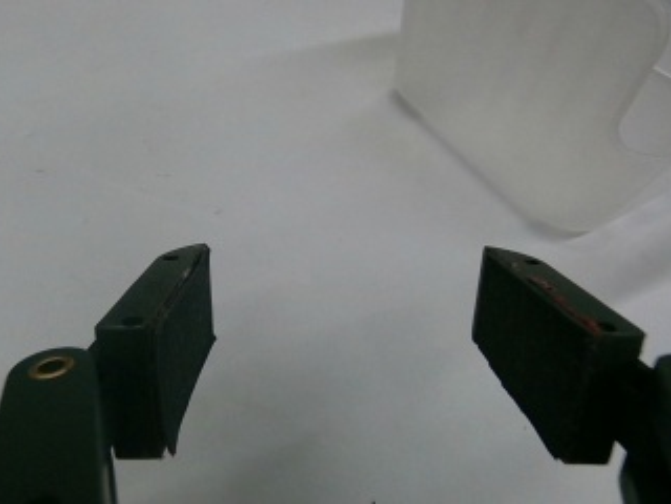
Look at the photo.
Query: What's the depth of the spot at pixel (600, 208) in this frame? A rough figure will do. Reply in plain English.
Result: It's roughly 0.18 m from the lens.
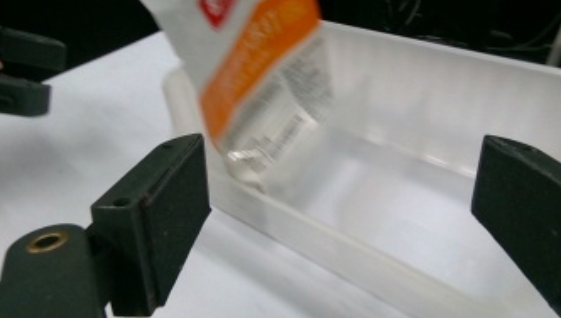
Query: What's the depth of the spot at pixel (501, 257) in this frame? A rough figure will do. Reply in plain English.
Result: It's roughly 0.22 m from the lens.
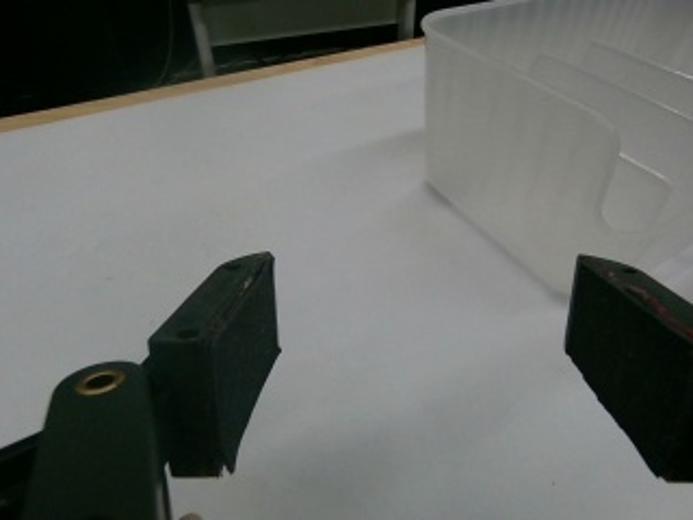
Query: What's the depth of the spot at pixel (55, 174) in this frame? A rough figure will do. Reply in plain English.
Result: It's roughly 0.29 m from the lens.
